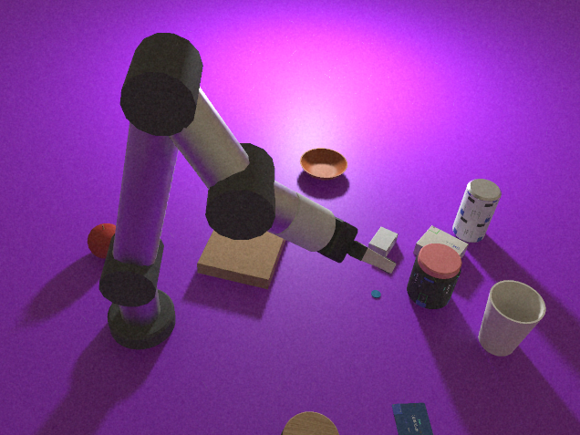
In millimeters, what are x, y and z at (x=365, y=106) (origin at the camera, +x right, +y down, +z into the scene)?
(199, -295, 1553)

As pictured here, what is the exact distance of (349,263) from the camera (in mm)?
1141

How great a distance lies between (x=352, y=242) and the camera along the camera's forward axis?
81.7cm

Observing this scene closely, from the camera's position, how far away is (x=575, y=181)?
1.37m

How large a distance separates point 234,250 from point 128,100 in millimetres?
504

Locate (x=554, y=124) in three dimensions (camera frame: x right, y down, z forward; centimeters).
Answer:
(69.6, -24.5, 154.4)

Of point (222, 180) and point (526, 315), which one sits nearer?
point (222, 180)

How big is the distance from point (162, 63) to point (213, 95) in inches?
36.32

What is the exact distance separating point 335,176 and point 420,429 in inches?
22.74

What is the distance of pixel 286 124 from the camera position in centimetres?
146.9

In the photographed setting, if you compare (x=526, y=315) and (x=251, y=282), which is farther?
(x=251, y=282)

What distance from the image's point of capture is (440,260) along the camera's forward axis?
3.357 ft

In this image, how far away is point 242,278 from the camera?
1.08m

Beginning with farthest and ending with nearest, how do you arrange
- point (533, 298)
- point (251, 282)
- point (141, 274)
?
point (251, 282) → point (533, 298) → point (141, 274)

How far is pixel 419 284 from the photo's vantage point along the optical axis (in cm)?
104.0

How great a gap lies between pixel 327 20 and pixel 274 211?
1.36m

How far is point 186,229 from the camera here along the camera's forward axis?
3.870 feet
